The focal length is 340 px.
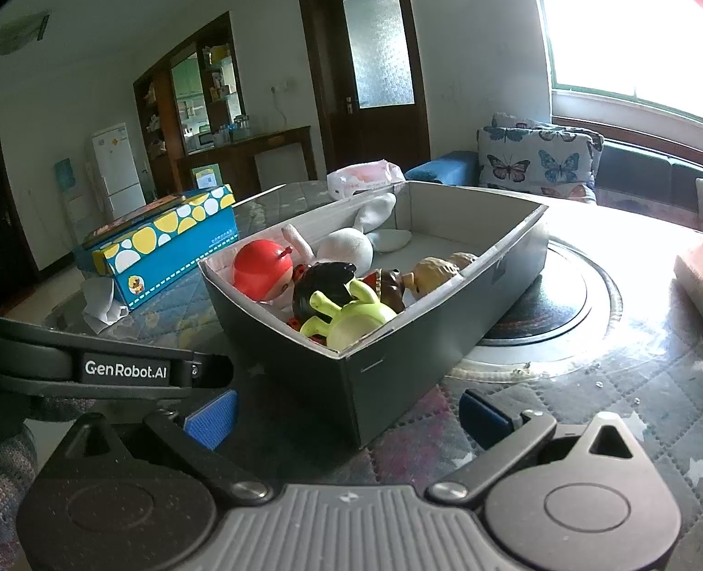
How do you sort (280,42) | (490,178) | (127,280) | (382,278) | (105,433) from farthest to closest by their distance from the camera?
1. (280,42)
2. (490,178)
3. (127,280)
4. (382,278)
5. (105,433)

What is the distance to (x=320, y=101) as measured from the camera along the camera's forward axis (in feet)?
7.63

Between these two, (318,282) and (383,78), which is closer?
(318,282)

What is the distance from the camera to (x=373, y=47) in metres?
2.16

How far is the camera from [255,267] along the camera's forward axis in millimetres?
246

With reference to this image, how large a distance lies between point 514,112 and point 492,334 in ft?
6.30

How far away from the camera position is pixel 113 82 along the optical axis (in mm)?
3041

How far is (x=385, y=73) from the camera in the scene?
224.4 cm

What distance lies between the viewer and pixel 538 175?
1370mm

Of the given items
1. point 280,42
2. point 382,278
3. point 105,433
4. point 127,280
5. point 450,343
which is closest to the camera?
point 105,433

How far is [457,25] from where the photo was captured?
151.4cm

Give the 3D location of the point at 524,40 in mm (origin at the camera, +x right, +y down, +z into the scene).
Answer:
(969, -1414, 1363)

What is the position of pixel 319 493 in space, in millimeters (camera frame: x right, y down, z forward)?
(-6, 37, 53)

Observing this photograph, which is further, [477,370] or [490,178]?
[490,178]

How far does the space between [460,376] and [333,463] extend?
10.0cm

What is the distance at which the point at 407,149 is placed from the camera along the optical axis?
2.27 m

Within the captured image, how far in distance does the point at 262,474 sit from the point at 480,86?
2.13 m

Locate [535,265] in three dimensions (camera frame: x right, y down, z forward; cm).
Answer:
(17.4, -2.1, 28.9)

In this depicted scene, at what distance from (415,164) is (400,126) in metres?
0.30

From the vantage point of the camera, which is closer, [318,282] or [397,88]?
[318,282]

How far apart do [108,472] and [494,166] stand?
175.6cm

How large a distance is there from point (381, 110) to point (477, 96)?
0.80m

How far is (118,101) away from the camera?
3212 millimetres
